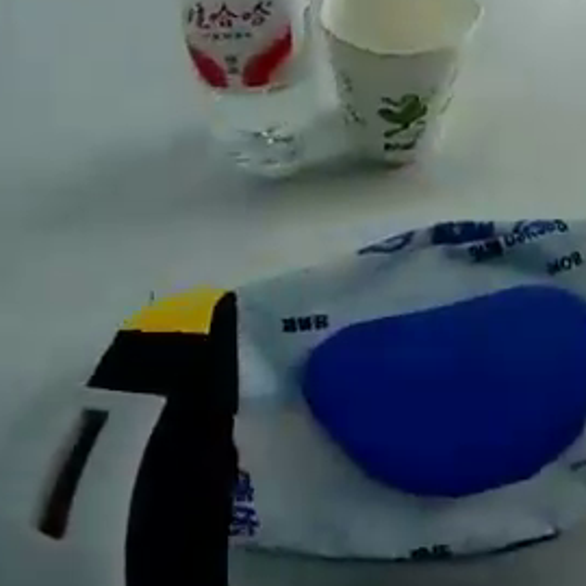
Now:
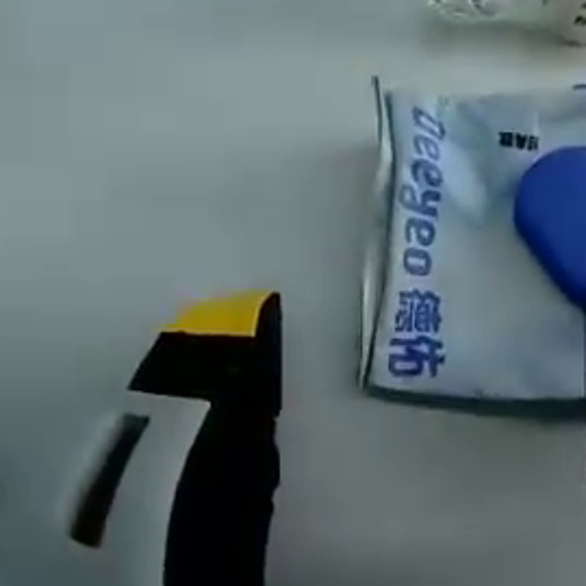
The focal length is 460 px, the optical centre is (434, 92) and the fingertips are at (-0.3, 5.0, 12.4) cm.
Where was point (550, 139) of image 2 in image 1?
[340, 314]
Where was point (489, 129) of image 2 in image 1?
[272, 317]
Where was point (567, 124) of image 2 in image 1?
[361, 290]
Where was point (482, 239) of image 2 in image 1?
[283, 423]
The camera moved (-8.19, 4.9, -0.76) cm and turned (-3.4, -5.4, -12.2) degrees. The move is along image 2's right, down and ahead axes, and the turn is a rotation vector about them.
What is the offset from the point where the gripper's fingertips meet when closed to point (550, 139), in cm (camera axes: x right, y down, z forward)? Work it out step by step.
In image 1: (340, 314)
Lens distortion: too large to triangulate
Depth ≈ 17.0 cm
Right of the camera = (x - centre x) × depth / focal length = (550 - 434) × 17.0 / 460 = 4.3 cm
Down from the camera = (y - centre y) × depth / focal length = (139 - 92) × 17.0 / 460 = 1.7 cm
Offset = (right, down, depth) - fingertips = (4.3, 1.7, 17.0) - (-0.3, 5.0, 12.4) = (4.6, -3.3, 4.6) cm
Would closing now pinch that exact spot? no
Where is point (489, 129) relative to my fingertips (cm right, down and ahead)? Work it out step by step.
In image 1: (272, 317)
Lens distortion: too large to triangulate
Depth ≈ 16.7 cm
Right of the camera = (x - centre x) × depth / focal length = (489 - 434) × 16.7 / 460 = 2.0 cm
Down from the camera = (y - centre y) × depth / focal length = (129 - 92) × 16.7 / 460 = 1.3 cm
Offset = (right, down, depth) - fingertips = (2.0, 1.3, 16.7) - (-0.3, 5.0, 12.4) = (2.3, -3.7, 4.3) cm
Would closing now pinch that exact spot? no
